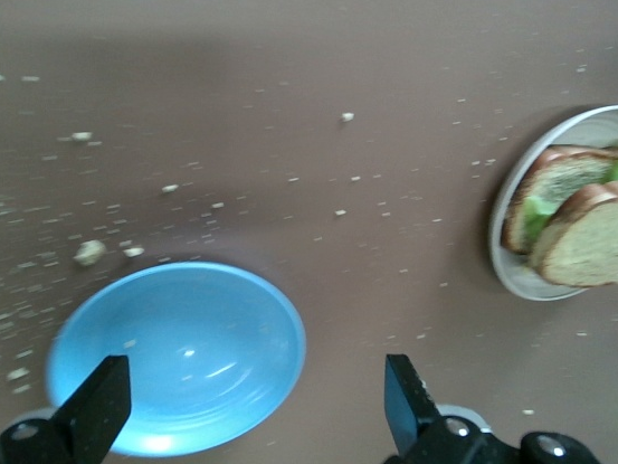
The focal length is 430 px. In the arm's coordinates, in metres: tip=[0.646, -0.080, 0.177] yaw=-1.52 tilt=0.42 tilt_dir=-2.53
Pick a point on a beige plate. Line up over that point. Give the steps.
Beige plate: at (609, 125)
Going straight down, the gripper lands at: (216, 187)
Offset right in the picture ≈ 0.352 m
Offset up in the picture ≈ 0.015 m
Picture right, in the arm's axes = (cos(yaw), sin(yaw)) = (cos(-1.52), sin(-1.52)) = (0.051, -0.999)
Picture up, in the arm's axes = (-sin(yaw), cos(yaw)) = (0.999, 0.051)
Move = offset right × picture right + offset up × picture up = 0.352 × (0.051, -0.999) + 0.015 × (0.999, 0.051) = (0.033, -0.351) m
Goal = tip + move = (0.646, -0.080) + (0.033, -0.351) = (0.679, -0.431) m
Length of the move = √(0.033² + (-0.351)²) = 0.353 m
Lined up before moving (within 0.02 m)? 0.353 ≥ 0.02, so no
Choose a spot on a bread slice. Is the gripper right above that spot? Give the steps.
Bread slice: at (587, 246)
Going straight down, the gripper lands at: (216, 187)
Offset right in the picture ≈ 0.300 m
Offset up in the picture ≈ -0.069 m
Picture right, in the arm's axes = (cos(yaw), sin(yaw)) = (cos(-1.52), sin(-1.52)) = (0.051, -0.999)
Picture up, in the arm's axes = (-sin(yaw), cos(yaw)) = (0.999, 0.051)
Move = offset right × picture right + offset up × picture up = 0.300 × (0.051, -0.999) + (-0.069) × (0.999, 0.051) = (-0.054, -0.303) m
Goal = tip + move = (0.646, -0.080) + (-0.054, -0.303) = (0.592, -0.383) m
Length of the move = √((-0.054)² + (-0.303)²) = 0.308 m
Lined up (within 0.02 m)? 0.308 ≥ 0.02, so no
